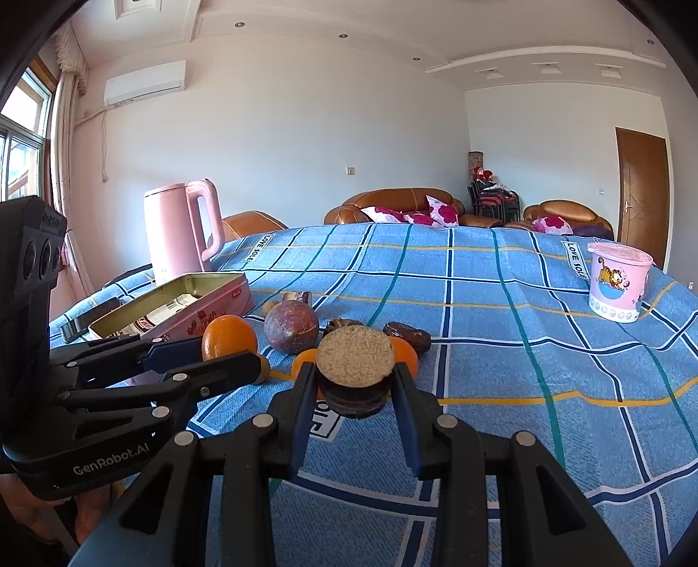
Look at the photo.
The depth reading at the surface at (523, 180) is 3.24 m.
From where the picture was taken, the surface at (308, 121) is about 2.30 m away.
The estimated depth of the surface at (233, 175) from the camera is 2.09 m.
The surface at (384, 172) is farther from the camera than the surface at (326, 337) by 2.89 m.
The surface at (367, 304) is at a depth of 0.32 m.
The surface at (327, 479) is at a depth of 0.12 m.
